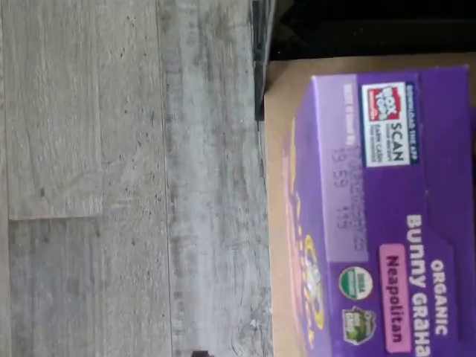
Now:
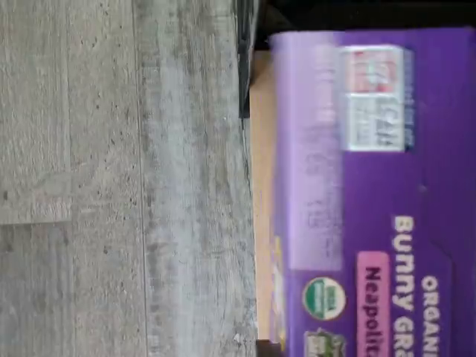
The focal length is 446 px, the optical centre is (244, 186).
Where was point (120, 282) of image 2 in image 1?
[146, 271]
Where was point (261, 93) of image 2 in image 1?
[275, 98]
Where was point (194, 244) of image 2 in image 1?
[213, 237]
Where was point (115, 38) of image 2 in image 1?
[141, 48]
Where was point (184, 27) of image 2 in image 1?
[203, 36]
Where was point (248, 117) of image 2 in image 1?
[263, 120]
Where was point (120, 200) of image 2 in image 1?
[147, 196]
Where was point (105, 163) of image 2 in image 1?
[132, 162]
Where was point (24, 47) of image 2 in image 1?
[59, 56]
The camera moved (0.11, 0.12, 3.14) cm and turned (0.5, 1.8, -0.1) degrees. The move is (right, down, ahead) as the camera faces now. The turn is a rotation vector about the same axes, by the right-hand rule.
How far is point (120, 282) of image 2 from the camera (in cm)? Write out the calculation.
Same point in image 1: (146, 271)
Lens distortion: small
Without the rotation = (146, 271) rotated by (-0.5, -1.8, 0.1) degrees = (131, 276)
Parallax in x = 131 − 120 = 11 px
Pixels from centre = 131 − 244 = -113 px
Depth = (focal length × move right − pixels from centre × move ahead) / parallax = (446 × 0.11 − (-113) × 3.14) / 11 = (49.06 − (-354.82)) / 11 = 403.88 / 11 = 36.7 cm
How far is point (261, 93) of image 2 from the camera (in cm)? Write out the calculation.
Same point in image 1: (275, 98)
Lens distortion: small
Without the rotation = (275, 98) rotated by (-0.5, -1.8, 0.1) degrees = (261, 102)
Parallax in y = 102 − 93 = 9 px, too small to triangulate
Estimated depth ≈ 30.7 cm
